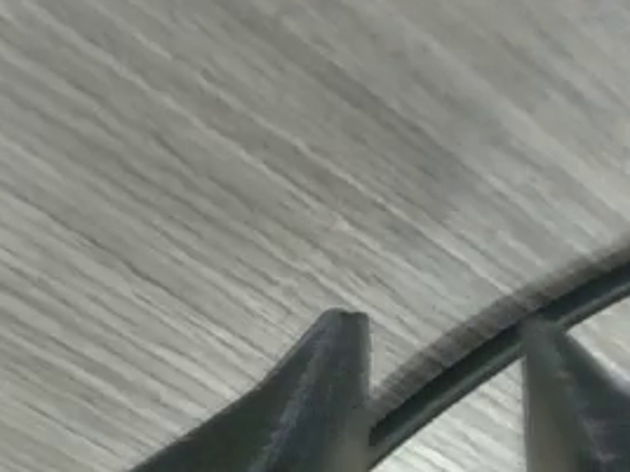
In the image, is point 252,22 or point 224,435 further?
point 252,22

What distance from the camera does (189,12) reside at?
6.33 inches

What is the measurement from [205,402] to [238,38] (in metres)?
0.069

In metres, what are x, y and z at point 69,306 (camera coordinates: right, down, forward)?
(-0.043, 0.013, 0.173)

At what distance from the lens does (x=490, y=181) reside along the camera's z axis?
17.4 cm

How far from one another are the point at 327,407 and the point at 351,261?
0.075 metres

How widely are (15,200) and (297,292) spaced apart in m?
0.051

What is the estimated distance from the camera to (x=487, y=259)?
0.586ft

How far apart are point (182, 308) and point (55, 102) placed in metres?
0.043

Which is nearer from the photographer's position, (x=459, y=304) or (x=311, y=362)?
(x=311, y=362)

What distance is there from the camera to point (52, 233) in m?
0.169

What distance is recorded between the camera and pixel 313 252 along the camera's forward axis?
17.5 cm

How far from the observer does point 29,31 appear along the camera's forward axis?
15.9 centimetres

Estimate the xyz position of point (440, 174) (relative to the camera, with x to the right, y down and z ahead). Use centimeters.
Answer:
(2.4, -1.2, 17.3)

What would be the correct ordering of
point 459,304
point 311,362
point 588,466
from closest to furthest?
point 588,466
point 311,362
point 459,304

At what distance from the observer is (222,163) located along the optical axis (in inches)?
6.64

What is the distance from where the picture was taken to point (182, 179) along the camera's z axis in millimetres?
169

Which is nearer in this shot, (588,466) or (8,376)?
(588,466)

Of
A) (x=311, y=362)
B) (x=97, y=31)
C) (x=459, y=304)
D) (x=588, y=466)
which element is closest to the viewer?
(x=588, y=466)

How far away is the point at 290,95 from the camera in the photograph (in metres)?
0.166

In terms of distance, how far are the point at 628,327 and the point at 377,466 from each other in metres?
0.059

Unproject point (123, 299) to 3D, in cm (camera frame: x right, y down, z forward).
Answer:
(-3.4, 1.1, 17.4)
